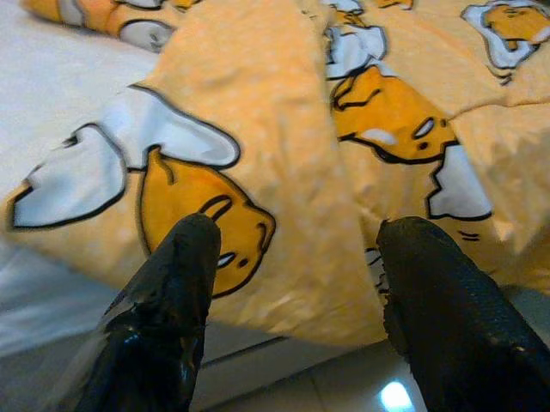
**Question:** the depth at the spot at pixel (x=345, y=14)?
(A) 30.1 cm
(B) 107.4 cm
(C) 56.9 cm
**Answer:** (C) 56.9 cm

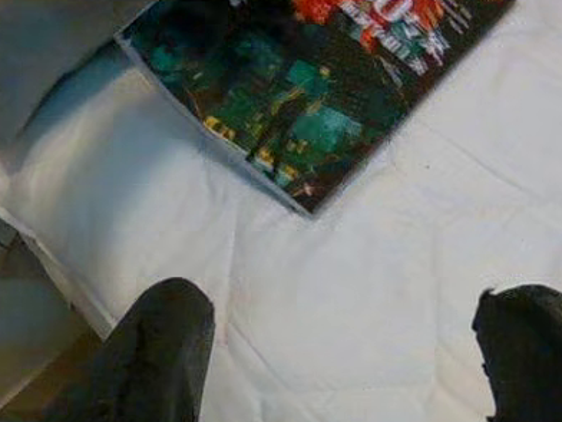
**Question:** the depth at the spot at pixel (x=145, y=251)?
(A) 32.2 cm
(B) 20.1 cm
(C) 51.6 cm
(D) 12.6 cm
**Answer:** (A) 32.2 cm

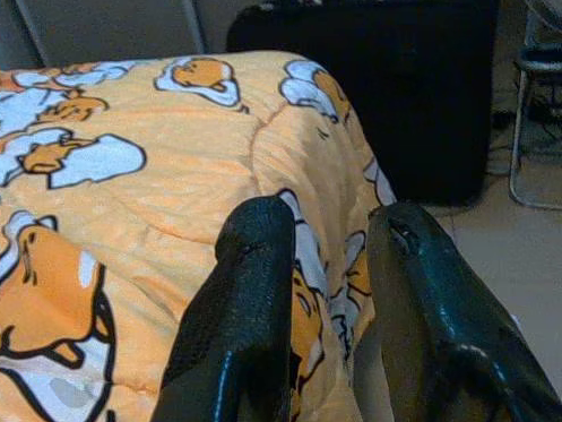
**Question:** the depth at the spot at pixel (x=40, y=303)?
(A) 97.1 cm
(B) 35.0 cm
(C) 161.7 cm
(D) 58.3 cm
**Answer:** (B) 35.0 cm

